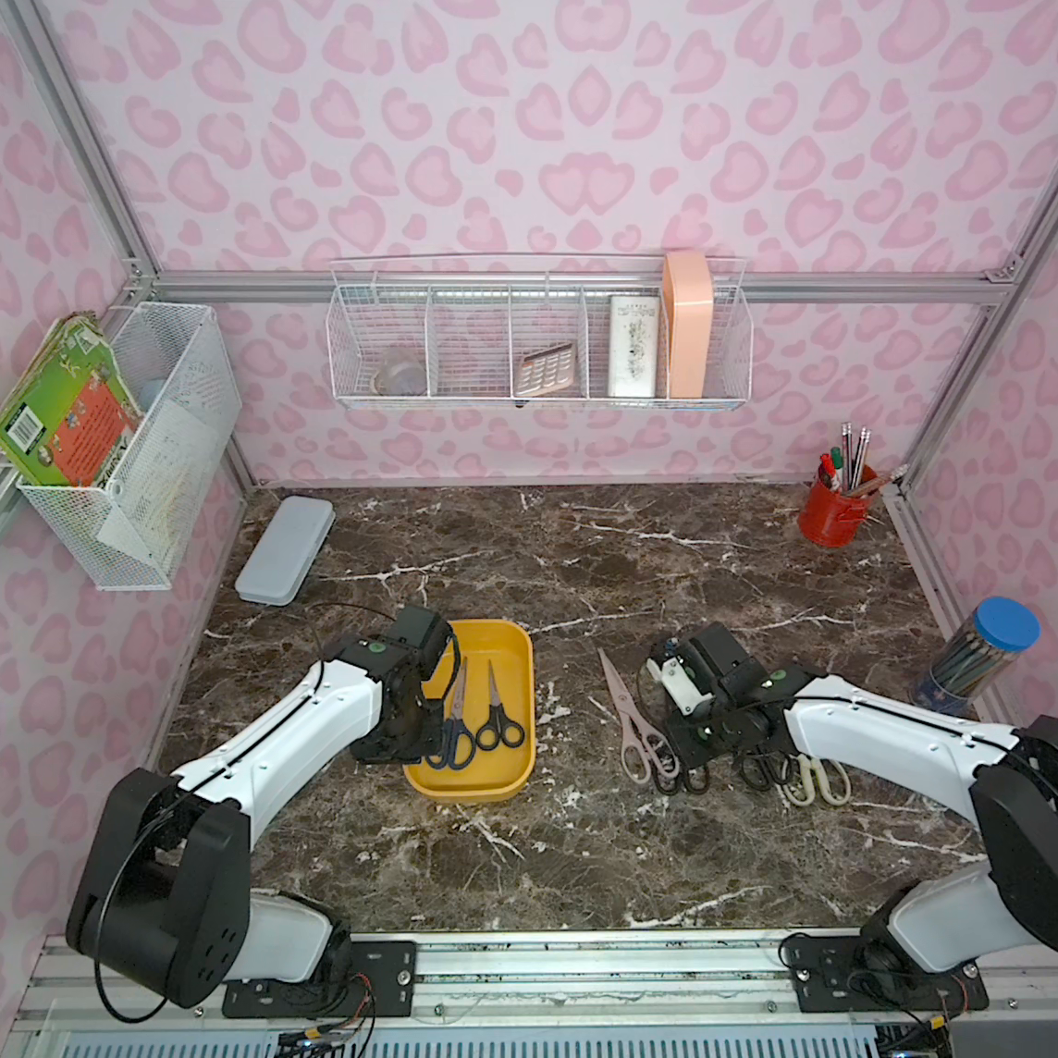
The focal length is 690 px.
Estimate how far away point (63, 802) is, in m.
0.819
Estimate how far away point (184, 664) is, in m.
1.074
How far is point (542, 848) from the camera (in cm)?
84.1
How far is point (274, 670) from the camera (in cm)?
100.5
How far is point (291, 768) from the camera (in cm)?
50.8
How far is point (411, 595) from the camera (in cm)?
108.6
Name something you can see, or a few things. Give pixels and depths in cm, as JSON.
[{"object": "pink case on shelf", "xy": [688, 281], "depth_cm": 83.1}, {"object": "small calculator on shelf", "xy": [549, 369], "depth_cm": 96.3}, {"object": "grey pencil case", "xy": [279, 560], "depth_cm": 110.2}, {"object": "tape roll on shelf", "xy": [397, 379], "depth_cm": 94.6}, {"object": "white mesh side basket", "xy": [180, 367], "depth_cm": 82.2}, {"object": "green red book", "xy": [72, 418], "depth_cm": 73.5}]
